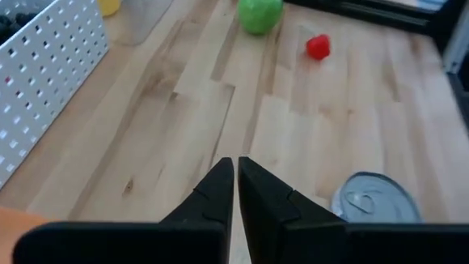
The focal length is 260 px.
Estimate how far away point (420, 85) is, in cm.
45.0
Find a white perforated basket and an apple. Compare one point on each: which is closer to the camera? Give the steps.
White perforated basket: at (14, 84), depth ≈ 26.6 cm
Apple: at (261, 2), depth ≈ 43.9 cm
Comparison: 26.6 < 43.9
Closer: white perforated basket
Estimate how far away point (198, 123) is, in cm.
36.2
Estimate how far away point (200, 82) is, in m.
0.41
